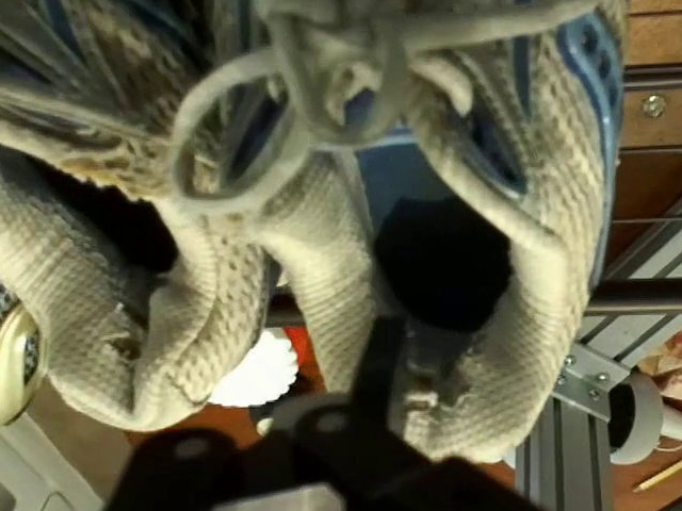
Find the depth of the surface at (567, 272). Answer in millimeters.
about 179 millimeters
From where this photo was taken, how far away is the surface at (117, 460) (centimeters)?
about 241.9 centimeters
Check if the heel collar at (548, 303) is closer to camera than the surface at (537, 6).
no
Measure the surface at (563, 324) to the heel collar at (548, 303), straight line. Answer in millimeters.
about 9 millimeters
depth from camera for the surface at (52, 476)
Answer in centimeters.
about 244.5 centimeters
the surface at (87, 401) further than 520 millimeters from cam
no
